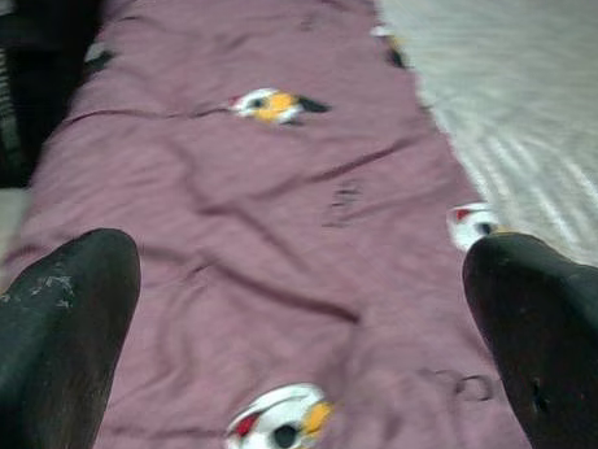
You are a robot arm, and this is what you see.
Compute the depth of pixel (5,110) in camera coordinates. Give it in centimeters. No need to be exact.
101 centimeters
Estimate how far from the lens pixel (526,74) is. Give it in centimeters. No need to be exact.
95 centimeters
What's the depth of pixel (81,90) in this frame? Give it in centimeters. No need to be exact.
74 centimeters
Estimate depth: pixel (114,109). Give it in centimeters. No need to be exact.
68 centimeters
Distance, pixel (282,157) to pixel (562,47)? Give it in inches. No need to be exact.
29 inches
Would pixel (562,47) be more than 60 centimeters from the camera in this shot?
yep
